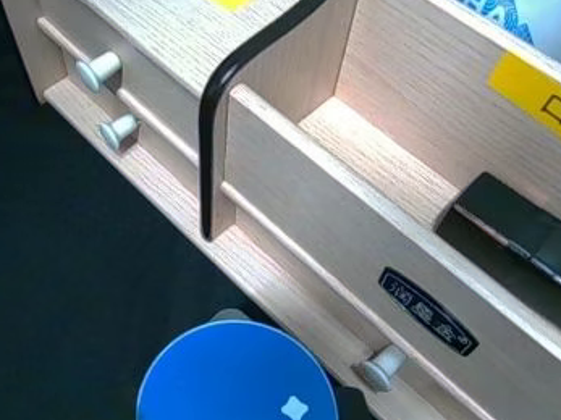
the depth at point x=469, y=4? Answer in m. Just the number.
0.188
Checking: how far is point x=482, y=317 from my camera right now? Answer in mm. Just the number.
159
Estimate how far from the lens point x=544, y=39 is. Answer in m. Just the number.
0.187
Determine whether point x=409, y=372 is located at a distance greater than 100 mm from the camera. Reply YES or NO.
YES
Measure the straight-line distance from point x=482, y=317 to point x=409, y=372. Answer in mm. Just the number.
66
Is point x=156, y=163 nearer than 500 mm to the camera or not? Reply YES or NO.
YES
